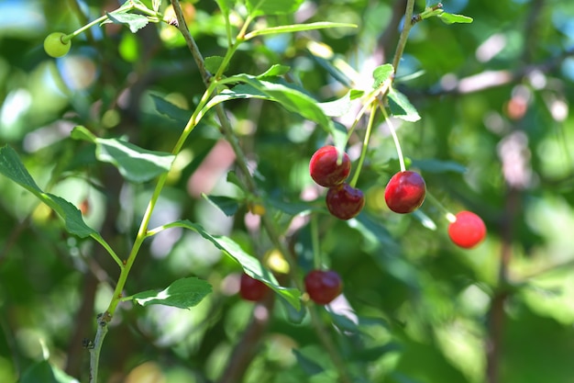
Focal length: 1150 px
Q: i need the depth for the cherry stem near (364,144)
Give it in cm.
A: 47.1
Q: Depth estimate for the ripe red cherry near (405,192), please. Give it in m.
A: 0.460
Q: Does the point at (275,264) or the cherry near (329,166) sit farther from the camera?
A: point at (275,264)
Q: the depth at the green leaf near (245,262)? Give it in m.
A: 0.458
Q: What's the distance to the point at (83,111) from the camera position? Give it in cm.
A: 63.0
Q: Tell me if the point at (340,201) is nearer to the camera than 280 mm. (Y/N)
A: N
